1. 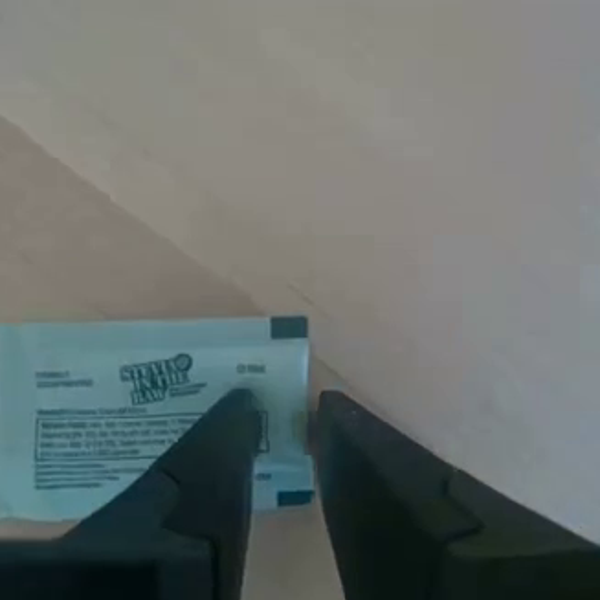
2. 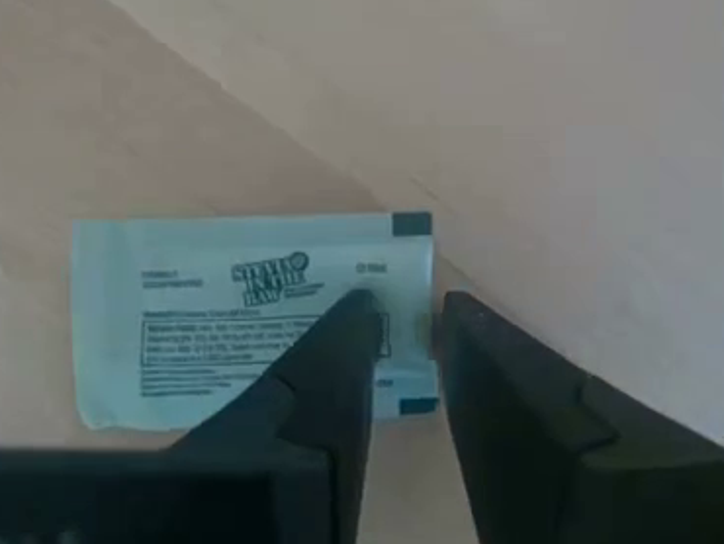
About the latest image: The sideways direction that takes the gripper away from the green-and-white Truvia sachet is right.
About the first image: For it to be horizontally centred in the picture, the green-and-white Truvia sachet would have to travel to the right.
